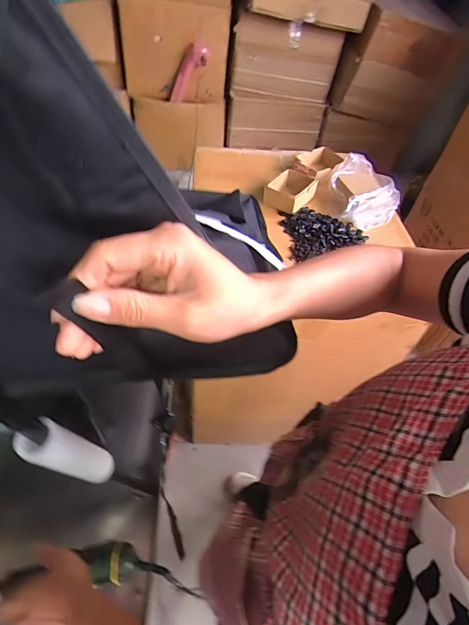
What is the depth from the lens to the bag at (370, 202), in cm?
106.3
